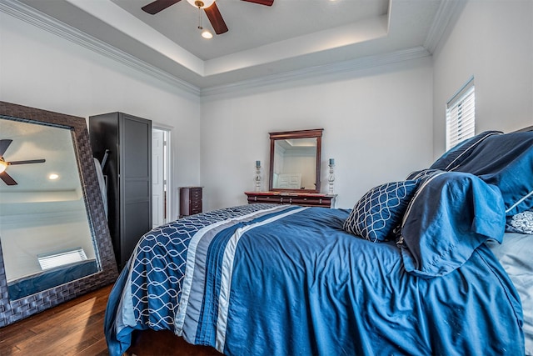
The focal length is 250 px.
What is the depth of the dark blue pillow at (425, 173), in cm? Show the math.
Endpoints: (406, 178), (444, 170)
Physical span ≈ 24.6 cm
Span in the image = sqrt((444 - 406)^2 + (178 - 170)^2) = 39 px
Depth = focal length * physical span / span in the image = 250 * 24.6 / 39 = 157.7 cm
